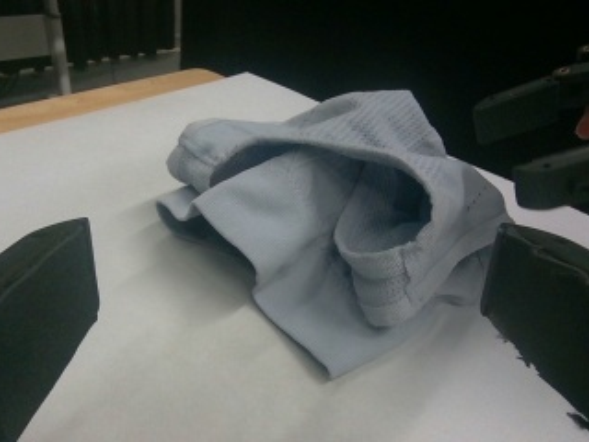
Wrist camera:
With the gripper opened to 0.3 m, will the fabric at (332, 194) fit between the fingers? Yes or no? Yes
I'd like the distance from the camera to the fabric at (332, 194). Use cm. 24.5
